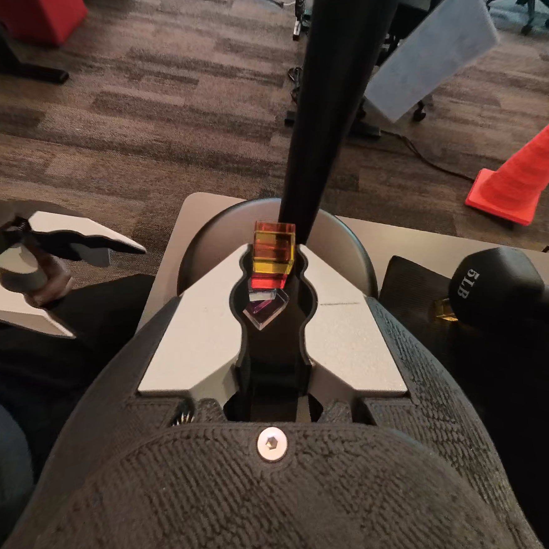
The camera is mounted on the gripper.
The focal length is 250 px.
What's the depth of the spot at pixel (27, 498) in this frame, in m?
0.301 meters
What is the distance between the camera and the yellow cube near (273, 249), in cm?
14.4 centimeters
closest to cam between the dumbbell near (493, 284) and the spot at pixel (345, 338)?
the spot at pixel (345, 338)
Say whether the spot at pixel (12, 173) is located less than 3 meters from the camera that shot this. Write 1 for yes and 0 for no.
1
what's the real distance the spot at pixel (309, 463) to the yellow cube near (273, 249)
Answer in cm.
10.8 centimeters
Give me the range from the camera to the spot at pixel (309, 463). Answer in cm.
4.8 centimeters
